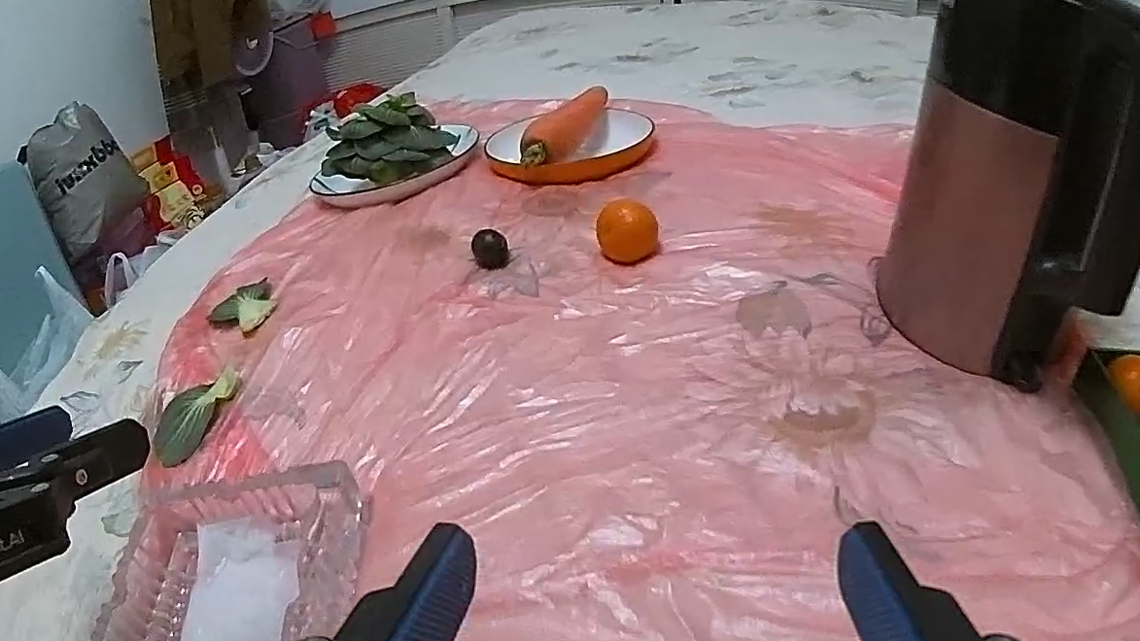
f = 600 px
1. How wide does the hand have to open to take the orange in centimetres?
4.4 centimeters
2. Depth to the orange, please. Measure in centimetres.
39.7 centimeters
